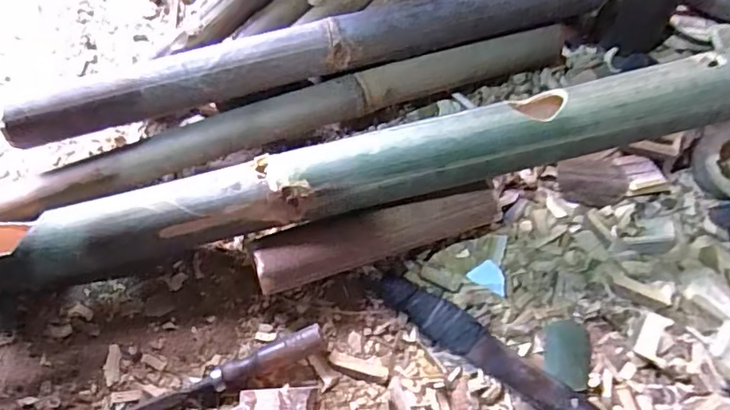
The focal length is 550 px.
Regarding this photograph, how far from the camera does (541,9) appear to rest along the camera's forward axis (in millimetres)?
617

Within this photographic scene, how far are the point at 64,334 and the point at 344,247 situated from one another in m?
0.287

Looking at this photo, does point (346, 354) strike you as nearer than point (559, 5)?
Yes

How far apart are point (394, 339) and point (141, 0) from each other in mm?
541

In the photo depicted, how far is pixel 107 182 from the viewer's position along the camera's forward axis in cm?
55.4

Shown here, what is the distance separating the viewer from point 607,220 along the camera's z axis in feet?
2.006

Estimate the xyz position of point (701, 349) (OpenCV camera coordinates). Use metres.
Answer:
(0.306, 0.133, 0.539)

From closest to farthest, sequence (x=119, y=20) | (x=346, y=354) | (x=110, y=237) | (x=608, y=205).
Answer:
(x=110, y=237) < (x=346, y=354) < (x=608, y=205) < (x=119, y=20)

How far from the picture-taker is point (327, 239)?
51.3 centimetres

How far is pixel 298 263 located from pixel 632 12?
18.86 inches

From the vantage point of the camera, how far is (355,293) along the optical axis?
0.552 metres

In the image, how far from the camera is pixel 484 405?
0.516m

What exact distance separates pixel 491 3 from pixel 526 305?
0.314 m

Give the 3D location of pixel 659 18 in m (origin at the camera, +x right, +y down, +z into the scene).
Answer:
(0.331, -0.212, 0.662)

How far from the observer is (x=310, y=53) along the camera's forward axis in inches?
22.29

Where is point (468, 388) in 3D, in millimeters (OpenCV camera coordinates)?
(93, 169, 518)

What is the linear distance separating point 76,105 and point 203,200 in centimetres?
17.5

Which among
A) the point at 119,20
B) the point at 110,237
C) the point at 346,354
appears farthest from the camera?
the point at 119,20

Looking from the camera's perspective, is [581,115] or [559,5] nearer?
[581,115]

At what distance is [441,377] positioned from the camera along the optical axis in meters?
0.526

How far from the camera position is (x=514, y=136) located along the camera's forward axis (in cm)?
50.1

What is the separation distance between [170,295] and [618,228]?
0.469 metres
